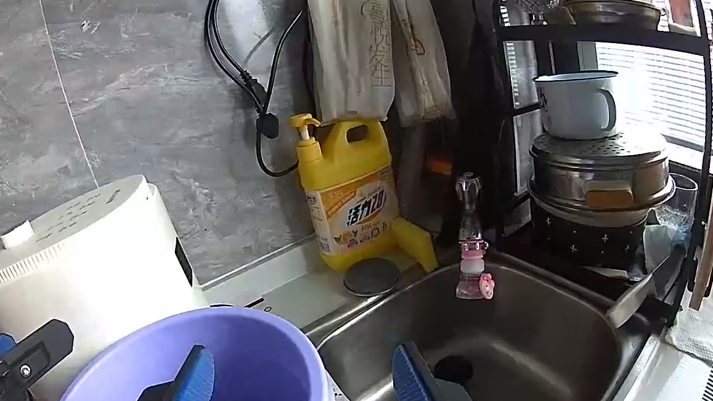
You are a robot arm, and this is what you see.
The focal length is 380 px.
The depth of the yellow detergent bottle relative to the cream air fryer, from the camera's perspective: farther.
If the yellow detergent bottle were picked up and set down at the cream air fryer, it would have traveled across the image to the left.
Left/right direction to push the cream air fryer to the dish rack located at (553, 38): right.
